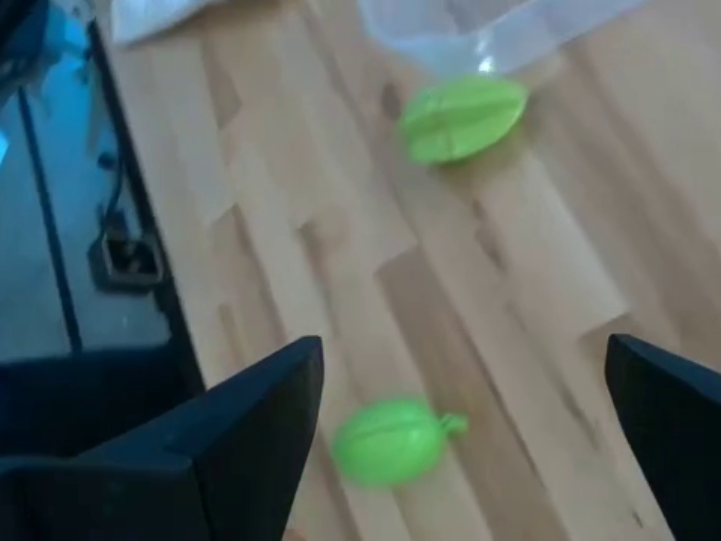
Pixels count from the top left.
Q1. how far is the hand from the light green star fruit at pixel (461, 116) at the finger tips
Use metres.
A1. about 0.210m

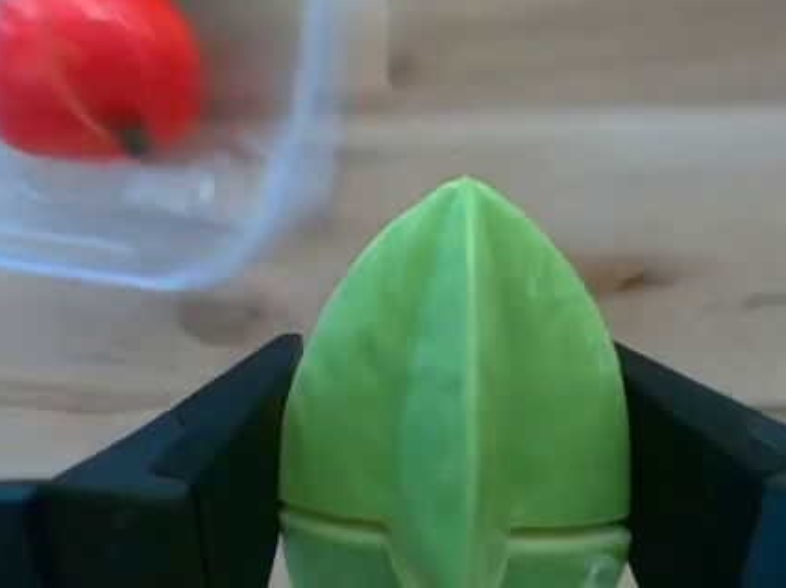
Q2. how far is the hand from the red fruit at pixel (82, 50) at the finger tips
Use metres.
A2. about 0.134m

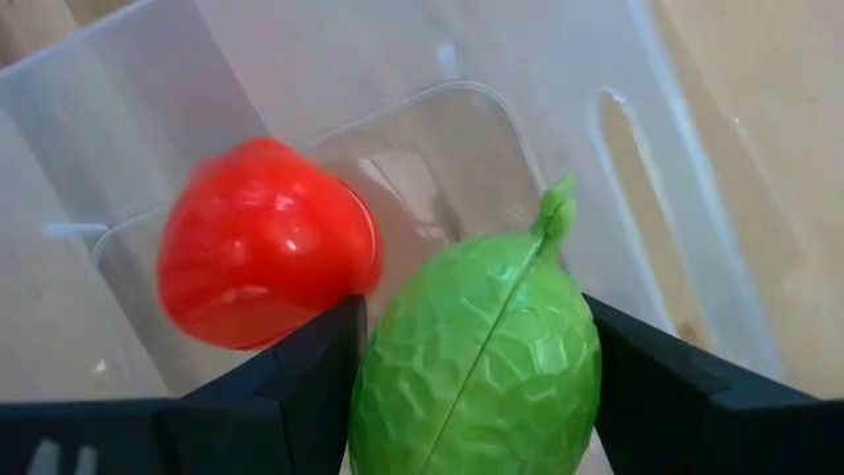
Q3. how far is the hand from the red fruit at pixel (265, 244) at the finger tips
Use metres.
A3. about 0.054m

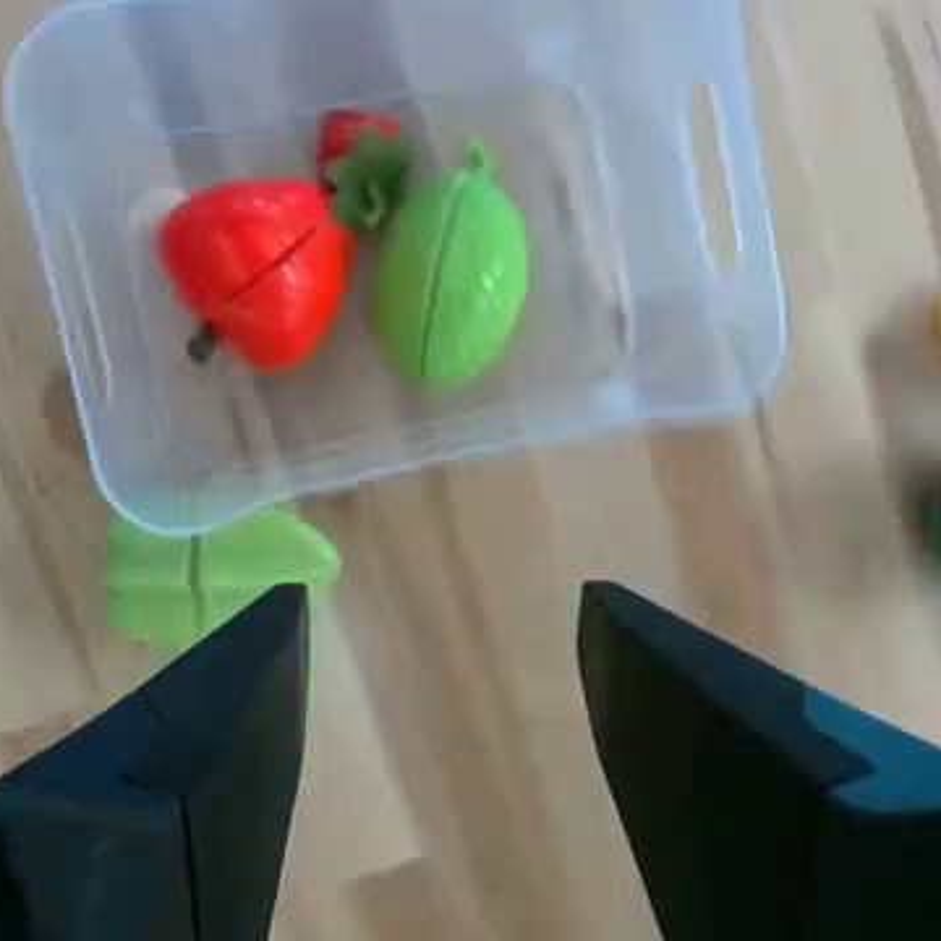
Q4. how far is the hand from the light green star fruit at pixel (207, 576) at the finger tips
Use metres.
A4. about 0.182m

